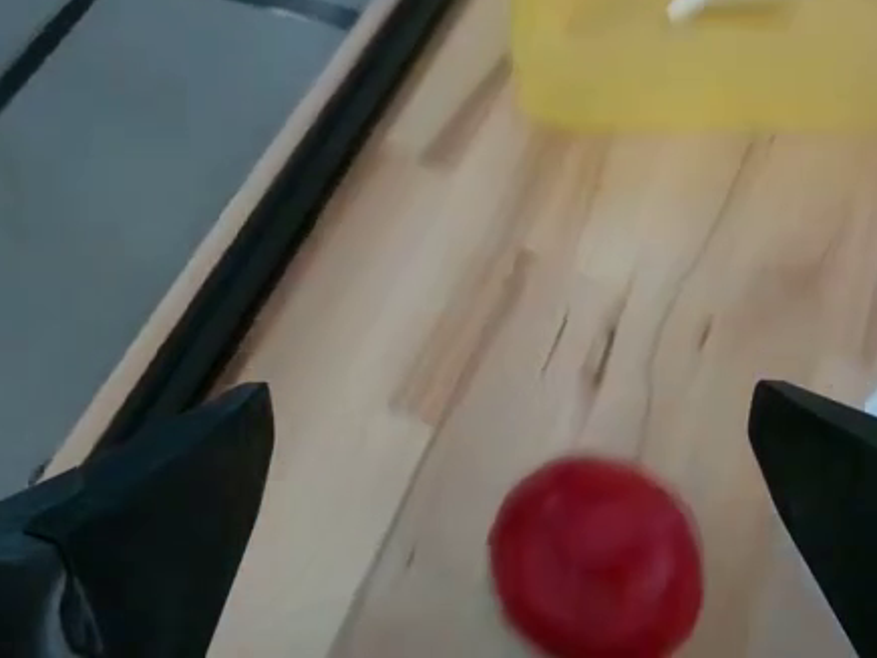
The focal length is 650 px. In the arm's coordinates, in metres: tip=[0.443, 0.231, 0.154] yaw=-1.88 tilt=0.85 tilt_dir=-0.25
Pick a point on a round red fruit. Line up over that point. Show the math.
Round red fruit: pixel (594, 552)
Where the gripper would land: (511, 526)
Gap right in the picture ≈ 0.024 m
Gap up in the picture ≈ -0.008 m
Picture right, in the arm's axes = (cos(yaw), sin(yaw)) = (cos(-1.88), sin(-1.88)) = (-0.304, -0.953)
Picture up, in the arm's axes = (-sin(yaw), cos(yaw)) = (0.953, -0.304)
Move = gap right × picture right + gap up × picture up = 0.024 × (-0.304, -0.953) + (-0.008) × (0.953, -0.304) = (-0.015, -0.020) m
Target = tip + move = (0.443, 0.231) + (-0.015, -0.020) = (0.428, 0.211) m
Distance to move = √((-0.015)² + (-0.020)²) = 0.025 m
Already lined up (within 0.02 m)? 0.025 ≥ 0.02, so no
